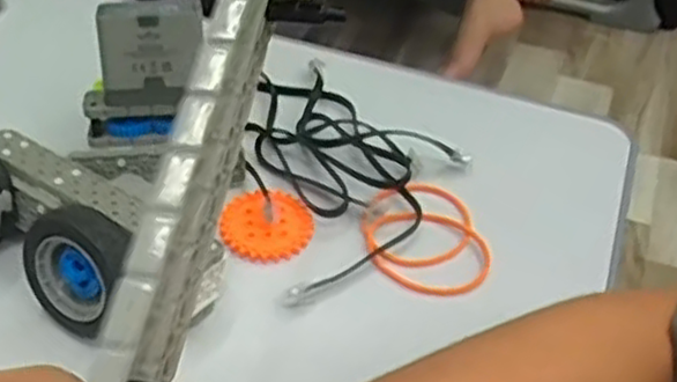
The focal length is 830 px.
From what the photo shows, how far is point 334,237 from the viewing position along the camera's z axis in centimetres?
45.3

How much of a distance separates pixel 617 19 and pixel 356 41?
0.51 meters

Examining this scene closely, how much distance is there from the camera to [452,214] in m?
0.48

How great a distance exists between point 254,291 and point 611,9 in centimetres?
144.5

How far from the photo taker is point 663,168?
142.1cm

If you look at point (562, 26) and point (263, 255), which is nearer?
point (263, 255)

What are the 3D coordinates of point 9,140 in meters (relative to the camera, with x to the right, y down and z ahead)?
(-0.177, -0.027, 0.435)

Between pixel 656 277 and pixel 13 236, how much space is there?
3.575ft

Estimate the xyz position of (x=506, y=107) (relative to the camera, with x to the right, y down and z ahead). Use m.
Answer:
(0.108, -0.054, 0.549)

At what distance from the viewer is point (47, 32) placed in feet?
1.76

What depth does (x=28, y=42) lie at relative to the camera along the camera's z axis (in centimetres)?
53.2

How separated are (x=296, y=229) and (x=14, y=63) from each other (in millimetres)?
221

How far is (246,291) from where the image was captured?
42.3 centimetres

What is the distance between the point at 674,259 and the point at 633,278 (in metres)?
0.06

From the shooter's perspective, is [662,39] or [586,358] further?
[662,39]

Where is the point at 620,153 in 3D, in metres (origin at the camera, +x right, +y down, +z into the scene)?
(0.165, -0.022, 0.506)

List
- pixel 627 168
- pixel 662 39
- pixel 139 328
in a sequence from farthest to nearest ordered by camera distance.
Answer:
pixel 662 39 → pixel 627 168 → pixel 139 328

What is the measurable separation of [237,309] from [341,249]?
2.70 inches

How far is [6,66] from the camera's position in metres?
0.52

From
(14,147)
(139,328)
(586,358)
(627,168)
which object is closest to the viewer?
(139,328)

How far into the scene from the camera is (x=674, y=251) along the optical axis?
50.34 inches

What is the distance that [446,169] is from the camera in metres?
0.50
